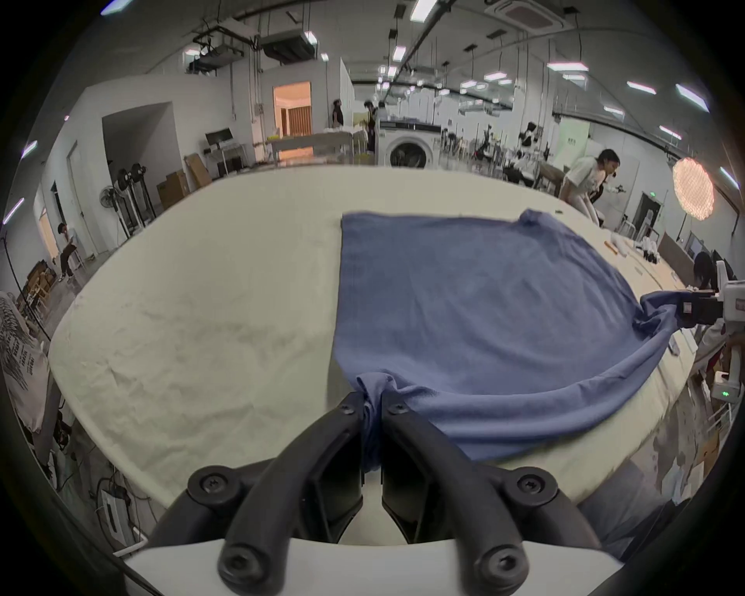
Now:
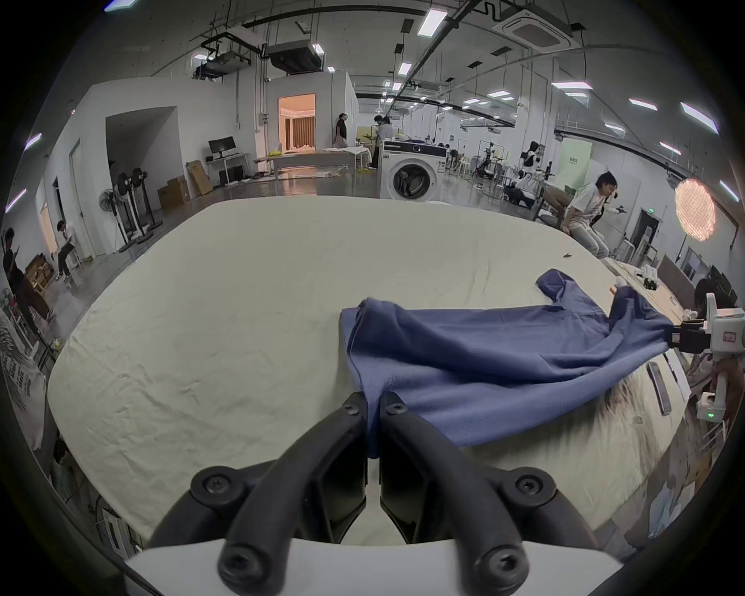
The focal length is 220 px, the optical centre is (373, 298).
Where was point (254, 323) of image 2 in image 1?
[256, 246]
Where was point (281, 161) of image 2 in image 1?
[278, 144]
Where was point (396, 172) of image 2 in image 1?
[392, 150]
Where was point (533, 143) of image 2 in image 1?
[531, 124]
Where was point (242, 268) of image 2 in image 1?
[247, 215]
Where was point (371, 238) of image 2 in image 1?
[366, 189]
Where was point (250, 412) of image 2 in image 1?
[245, 306]
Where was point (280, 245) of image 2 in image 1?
[282, 198]
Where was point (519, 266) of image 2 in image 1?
[508, 212]
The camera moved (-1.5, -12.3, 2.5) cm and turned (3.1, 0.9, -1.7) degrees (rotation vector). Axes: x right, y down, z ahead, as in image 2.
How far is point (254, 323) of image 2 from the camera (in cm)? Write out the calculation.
In image 1: (256, 246)
Lens distortion: too large to triangulate
Estimated depth: about 33.0 cm
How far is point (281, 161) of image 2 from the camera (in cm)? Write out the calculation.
In image 1: (278, 144)
Lens distortion: too large to triangulate
Estimated depth: about 161.1 cm
